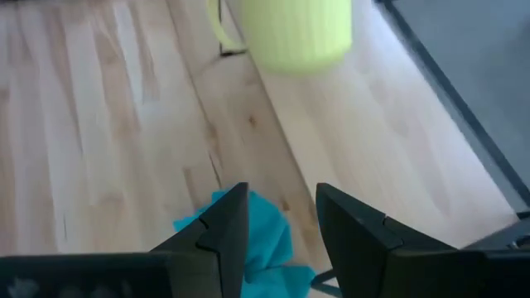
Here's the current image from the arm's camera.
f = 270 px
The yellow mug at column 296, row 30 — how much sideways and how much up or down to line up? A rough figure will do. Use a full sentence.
The in-plane displacement between the gripper axis and the yellow mug at column 296, row 30 amounts to 0.01 m right and 0.07 m up.
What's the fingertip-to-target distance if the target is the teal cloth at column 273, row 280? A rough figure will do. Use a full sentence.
The separation between the fingertips and the teal cloth at column 273, row 280 measures 0.26 m.
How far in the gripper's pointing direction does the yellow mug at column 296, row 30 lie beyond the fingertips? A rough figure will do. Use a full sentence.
Along the gripper's pointing direction, the yellow mug at column 296, row 30 lies ahead of the fingertips by 0.10 m.
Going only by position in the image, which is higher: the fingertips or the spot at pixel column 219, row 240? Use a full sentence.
In the image, the fingertips appear higher than the spot at pixel column 219, row 240.
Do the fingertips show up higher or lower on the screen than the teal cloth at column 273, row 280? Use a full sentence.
The fingertips are higher in the 2D image.
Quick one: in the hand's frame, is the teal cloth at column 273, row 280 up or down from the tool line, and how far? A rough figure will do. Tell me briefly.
It's 0.21 m down in the gripper's frame.
